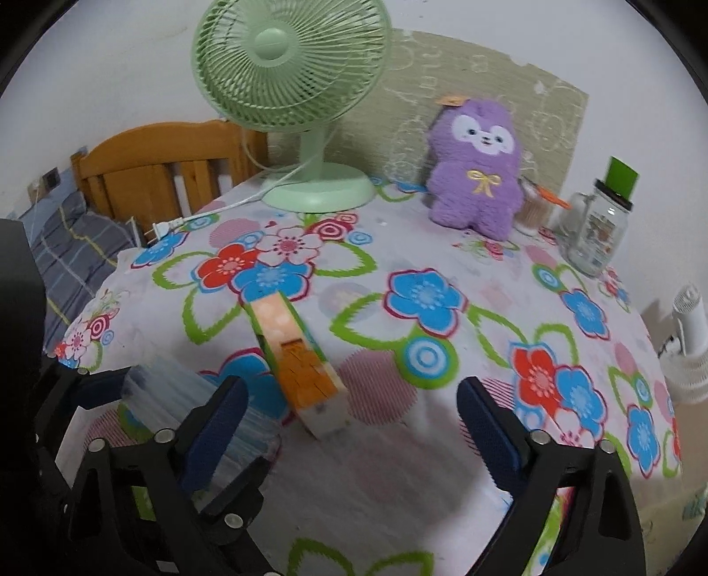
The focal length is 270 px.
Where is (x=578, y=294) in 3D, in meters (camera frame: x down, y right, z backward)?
(-0.012, 0.296, -0.265)

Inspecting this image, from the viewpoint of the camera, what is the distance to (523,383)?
0.576 ft

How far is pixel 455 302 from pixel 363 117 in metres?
0.358

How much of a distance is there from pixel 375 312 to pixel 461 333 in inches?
2.85

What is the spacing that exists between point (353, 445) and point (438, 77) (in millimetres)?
488

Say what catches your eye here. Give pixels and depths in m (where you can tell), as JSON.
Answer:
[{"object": "bench", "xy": [398, 465], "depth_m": 0.135}, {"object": "plush toy", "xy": [476, 177], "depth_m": 0.291}, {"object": "jar", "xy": [598, 235]}, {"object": "tissue box", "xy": [297, 355], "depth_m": 0.122}, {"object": "fan", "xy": [290, 67]}]

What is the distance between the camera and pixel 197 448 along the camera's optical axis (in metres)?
0.065

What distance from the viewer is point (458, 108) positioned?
29.4cm

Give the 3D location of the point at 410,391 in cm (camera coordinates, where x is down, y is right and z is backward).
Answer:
(5.8, 3.9, -17.0)

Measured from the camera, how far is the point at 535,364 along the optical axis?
188mm

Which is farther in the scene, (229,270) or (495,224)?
(495,224)

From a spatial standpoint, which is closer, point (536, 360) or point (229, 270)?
point (536, 360)

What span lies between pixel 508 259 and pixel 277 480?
330mm

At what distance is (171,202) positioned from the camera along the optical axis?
577mm

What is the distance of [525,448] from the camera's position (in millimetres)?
63

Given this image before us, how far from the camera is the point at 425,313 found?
0.728ft

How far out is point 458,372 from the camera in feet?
0.599

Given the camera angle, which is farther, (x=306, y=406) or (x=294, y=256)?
(x=294, y=256)
